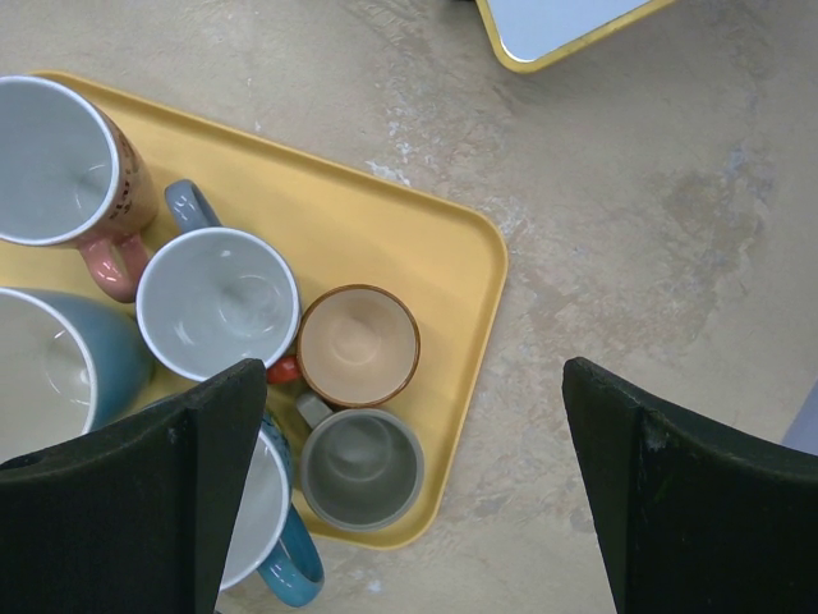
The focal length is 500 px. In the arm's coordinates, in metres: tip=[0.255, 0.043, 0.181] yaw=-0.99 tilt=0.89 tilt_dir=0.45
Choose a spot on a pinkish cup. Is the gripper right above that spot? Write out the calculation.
Pinkish cup: at (58, 160)
Going straight down, the gripper lands at: (372, 336)
Gap right in the picture ≈ -0.161 m
Gap up in the picture ≈ 0.092 m
Picture right, in the arm's axes = (cos(yaw), sin(yaw)) = (cos(-0.99), sin(-0.99)) = (0.549, -0.836)
Picture up, in the arm's axes = (-sin(yaw), cos(yaw)) = (0.836, 0.549)
Move = gap right × picture right + gap up × picture up = -0.161 × (0.549, -0.836) + 0.092 × (0.836, 0.549) = (-0.011, 0.185) m
Target = tip + move = (0.255, 0.043) + (-0.011, 0.185) = (0.244, 0.228) m
Distance to move = √((-0.011)² + 0.185²) = 0.185 m
Lined up (within 0.02 m)? 0.185 ≥ 0.02, so no
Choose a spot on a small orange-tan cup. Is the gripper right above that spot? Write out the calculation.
Small orange-tan cup: at (358, 346)
Going straight down, the gripper lands at: (372, 336)
Gap right in the picture ≈ -0.008 m
Gap up in the picture ≈ -0.005 m
Picture right, in the arm's axes = (cos(yaw), sin(yaw)) = (cos(-0.99), sin(-0.99)) = (0.549, -0.836)
Picture up, in the arm's axes = (-sin(yaw), cos(yaw)) = (0.836, 0.549)
Move = gap right × picture right + gap up × picture up = -0.008 × (0.549, -0.836) + (-0.005) × (0.836, 0.549) = (-0.009, 0.004) m
Target = tip + move = (0.255, 0.043) + (-0.009, 0.004) = (0.246, 0.047) m
Distance to move = √((-0.009)² + 0.004²) = 0.010 m
Lined up (within 0.02 m)? 0.010 < 0.02, so yes
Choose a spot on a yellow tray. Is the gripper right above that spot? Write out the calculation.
Yellow tray: at (384, 237)
Going straight down, the gripper lands at: (372, 336)
Gap right in the picture ≈ 0.007 m
Gap up in the picture ≈ 0.062 m
Picture right, in the arm's axes = (cos(yaw), sin(yaw)) = (cos(-0.99), sin(-0.99)) = (0.549, -0.836)
Picture up, in the arm's axes = (-sin(yaw), cos(yaw)) = (0.836, 0.549)
Move = gap right × picture right + gap up × picture up = 0.007 × (0.549, -0.836) + 0.062 × (0.836, 0.549) = (0.056, 0.028) m
Target = tip + move = (0.255, 0.043) + (0.056, 0.028) = (0.311, 0.071) m
Distance to move = √(0.056² + 0.028²) = 0.063 m
Lined up (within 0.02 m)? 0.063 ≥ 0.02, so no
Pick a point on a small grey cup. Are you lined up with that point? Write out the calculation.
Small grey cup: at (362, 467)
Going straight down, the gripper lands at: (372, 336)
Gap right in the picture ≈ -0.006 m
Gap up in the picture ≈ -0.081 m
Picture right, in the arm's axes = (cos(yaw), sin(yaw)) = (cos(-0.99), sin(-0.99)) = (0.549, -0.836)
Picture up, in the arm's axes = (-sin(yaw), cos(yaw)) = (0.836, 0.549)
Move = gap right × picture right + gap up × picture up = -0.006 × (0.549, -0.836) + (-0.081) × (0.836, 0.549) = (-0.071, -0.039) m
Target = tip + move = (0.255, 0.043) + (-0.071, -0.039) = (0.184, 0.004) m
Distance to move = √((-0.071)² + (-0.039)²) = 0.081 m
Lined up (within 0.02 m)? 0.081 ≥ 0.02, so no
